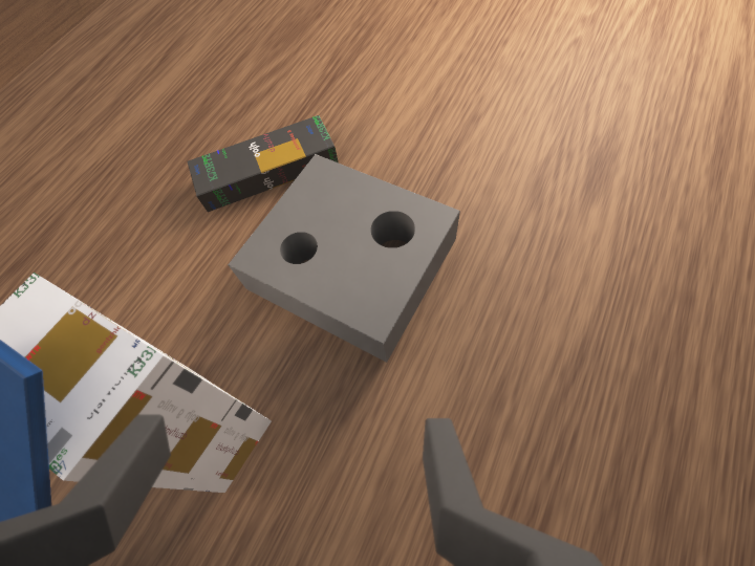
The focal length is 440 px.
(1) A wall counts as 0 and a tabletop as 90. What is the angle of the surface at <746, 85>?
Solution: 90°
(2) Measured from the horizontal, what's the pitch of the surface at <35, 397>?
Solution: 90°
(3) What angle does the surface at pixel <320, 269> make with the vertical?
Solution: 90°
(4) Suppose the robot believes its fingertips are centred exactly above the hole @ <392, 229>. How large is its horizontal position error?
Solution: 16.4 cm
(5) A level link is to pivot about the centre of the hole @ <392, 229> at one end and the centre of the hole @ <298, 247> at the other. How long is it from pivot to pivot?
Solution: 6.9 cm
